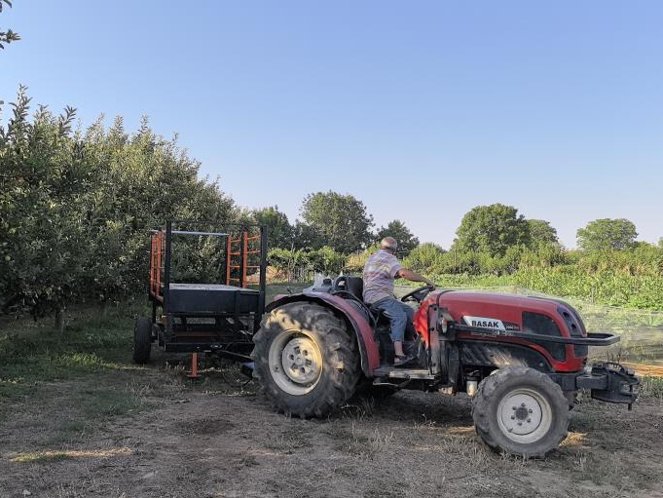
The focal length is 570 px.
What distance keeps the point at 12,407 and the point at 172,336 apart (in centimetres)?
218

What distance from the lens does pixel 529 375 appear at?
4.90m

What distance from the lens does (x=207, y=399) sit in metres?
6.66

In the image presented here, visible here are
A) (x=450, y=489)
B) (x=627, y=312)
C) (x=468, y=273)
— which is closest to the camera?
(x=450, y=489)

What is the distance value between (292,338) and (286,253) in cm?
3407

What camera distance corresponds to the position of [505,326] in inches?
214

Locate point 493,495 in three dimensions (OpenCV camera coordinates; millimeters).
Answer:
(1110, 1711, 4073)

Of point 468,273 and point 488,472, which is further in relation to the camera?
point 468,273

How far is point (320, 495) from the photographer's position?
3914 millimetres

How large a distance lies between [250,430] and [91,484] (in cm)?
182

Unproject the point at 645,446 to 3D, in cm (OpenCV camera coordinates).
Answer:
(284, 180, 549)

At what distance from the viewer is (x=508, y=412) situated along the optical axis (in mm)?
4979

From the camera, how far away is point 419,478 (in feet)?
14.3

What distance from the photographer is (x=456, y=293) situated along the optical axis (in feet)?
18.7

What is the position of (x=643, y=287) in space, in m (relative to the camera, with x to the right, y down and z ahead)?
(13.14, 1.63, 25.73)

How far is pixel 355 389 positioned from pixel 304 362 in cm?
61

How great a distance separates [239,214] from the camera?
22.2m

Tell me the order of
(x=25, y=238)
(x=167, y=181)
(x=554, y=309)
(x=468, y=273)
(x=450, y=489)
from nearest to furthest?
(x=450, y=489) < (x=554, y=309) < (x=25, y=238) < (x=167, y=181) < (x=468, y=273)

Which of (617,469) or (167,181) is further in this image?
(167,181)

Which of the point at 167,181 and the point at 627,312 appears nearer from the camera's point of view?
the point at 627,312

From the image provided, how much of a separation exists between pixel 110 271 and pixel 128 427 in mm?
5908

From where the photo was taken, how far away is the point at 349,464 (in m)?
4.57

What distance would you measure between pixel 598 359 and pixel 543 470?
6.05 meters
